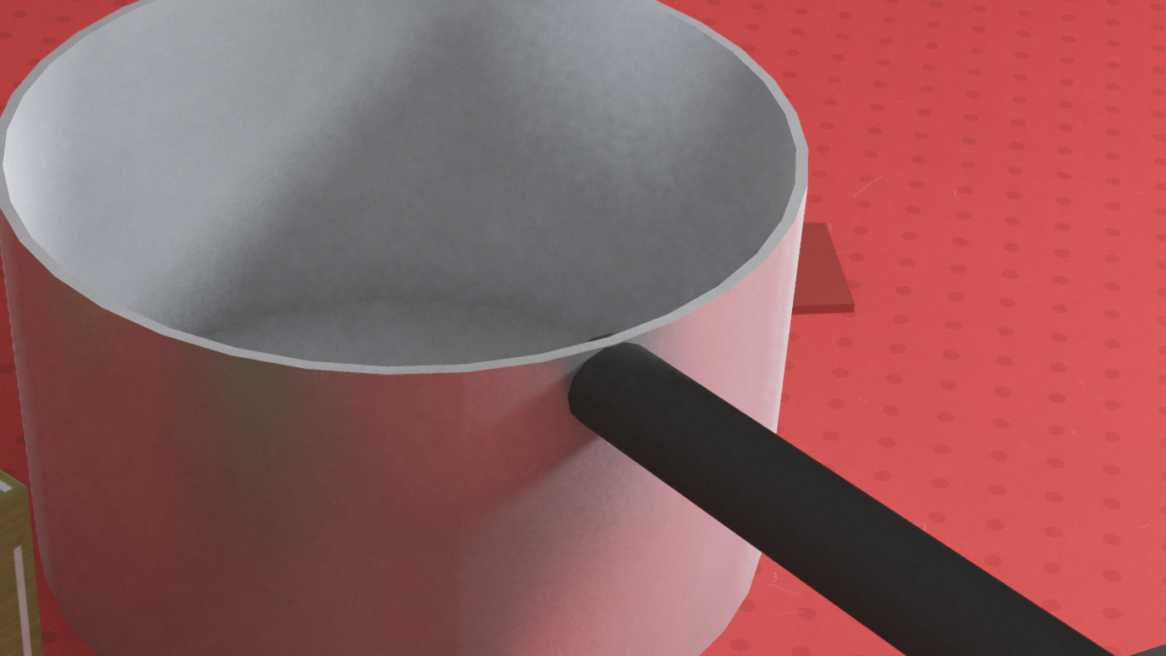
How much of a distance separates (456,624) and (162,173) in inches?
7.27

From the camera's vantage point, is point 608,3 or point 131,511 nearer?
point 131,511

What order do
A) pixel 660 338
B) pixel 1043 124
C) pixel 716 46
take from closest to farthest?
pixel 660 338 → pixel 716 46 → pixel 1043 124

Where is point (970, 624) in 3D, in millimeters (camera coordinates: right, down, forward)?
(71, 54, 519)

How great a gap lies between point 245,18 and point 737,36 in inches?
10.22

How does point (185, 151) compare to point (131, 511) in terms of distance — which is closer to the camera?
point (131, 511)

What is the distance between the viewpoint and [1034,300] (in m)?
0.858

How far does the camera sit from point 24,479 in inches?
30.22

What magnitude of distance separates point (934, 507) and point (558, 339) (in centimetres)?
12.4

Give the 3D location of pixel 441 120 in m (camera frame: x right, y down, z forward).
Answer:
(-0.040, -0.059, 0.806)

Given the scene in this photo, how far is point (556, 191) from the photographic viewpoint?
0.809 m

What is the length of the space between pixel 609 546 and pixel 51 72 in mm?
193

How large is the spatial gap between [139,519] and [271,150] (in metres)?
0.166

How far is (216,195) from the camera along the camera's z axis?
79.8 cm

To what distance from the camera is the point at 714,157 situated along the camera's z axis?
2.500 ft

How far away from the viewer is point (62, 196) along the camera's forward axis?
74.4 centimetres

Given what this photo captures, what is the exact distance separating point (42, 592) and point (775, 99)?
0.226 meters

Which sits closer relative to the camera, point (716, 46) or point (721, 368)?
point (721, 368)

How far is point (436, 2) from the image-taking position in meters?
0.786

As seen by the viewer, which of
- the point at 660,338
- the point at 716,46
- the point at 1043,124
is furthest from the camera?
the point at 1043,124

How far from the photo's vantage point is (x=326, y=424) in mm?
626

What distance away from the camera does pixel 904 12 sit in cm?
100.7

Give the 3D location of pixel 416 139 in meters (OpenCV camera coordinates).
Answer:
(-0.048, -0.054, 0.810)
